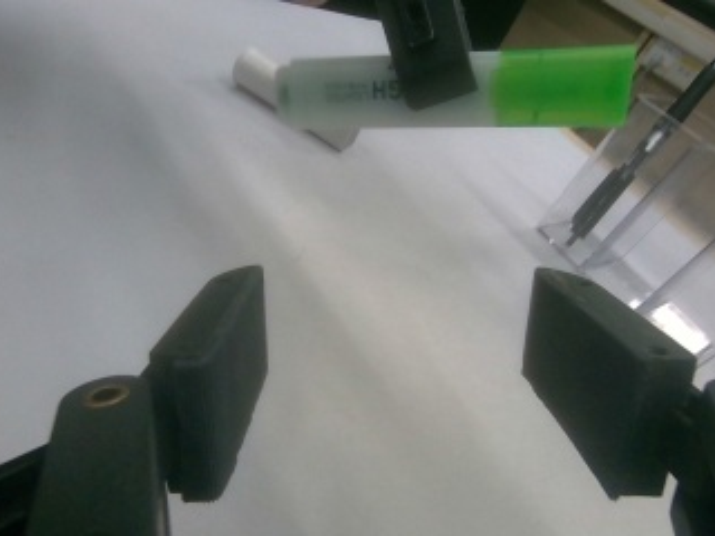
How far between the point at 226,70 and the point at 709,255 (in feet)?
1.028

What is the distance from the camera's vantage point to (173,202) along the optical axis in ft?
0.734

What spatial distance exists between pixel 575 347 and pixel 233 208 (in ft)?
0.609

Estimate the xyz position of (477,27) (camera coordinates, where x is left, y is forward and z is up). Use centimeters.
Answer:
(-33.1, 134.7, 66.8)

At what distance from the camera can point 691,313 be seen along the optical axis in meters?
0.267

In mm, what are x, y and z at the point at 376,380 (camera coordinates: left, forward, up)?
(-8, 196, -45)

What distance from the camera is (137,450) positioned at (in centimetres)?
5.4

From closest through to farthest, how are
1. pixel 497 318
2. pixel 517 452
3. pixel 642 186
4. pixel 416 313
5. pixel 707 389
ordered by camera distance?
pixel 707 389 < pixel 517 452 < pixel 416 313 < pixel 497 318 < pixel 642 186

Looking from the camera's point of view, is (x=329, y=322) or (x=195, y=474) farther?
(x=329, y=322)

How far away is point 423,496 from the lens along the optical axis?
0.551 ft

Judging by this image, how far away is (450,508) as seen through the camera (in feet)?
0.554

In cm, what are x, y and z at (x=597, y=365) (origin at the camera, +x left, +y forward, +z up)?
(-3.9, 7.8, -1.6)

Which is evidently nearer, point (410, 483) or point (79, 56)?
point (410, 483)

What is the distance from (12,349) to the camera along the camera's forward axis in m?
0.151

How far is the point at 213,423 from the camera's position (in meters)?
0.068

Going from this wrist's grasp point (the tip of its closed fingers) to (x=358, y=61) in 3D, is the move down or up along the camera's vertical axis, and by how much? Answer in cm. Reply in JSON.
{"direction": "up", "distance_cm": 8.0}

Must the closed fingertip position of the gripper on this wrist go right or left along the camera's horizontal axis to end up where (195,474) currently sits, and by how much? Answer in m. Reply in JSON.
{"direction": "left", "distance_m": 0.031}

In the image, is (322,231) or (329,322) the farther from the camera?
(322,231)

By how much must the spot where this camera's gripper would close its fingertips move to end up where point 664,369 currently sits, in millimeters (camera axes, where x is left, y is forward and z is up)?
(-35, -45, -8)

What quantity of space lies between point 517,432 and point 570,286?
0.134 meters

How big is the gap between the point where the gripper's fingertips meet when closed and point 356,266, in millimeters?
128

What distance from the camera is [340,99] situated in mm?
174

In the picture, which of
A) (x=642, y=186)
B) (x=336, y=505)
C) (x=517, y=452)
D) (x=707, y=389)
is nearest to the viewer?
(x=707, y=389)

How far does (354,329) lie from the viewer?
8.28 inches

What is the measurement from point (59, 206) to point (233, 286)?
0.151 metres

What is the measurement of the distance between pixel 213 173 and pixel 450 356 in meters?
0.149

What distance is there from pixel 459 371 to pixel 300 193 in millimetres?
125
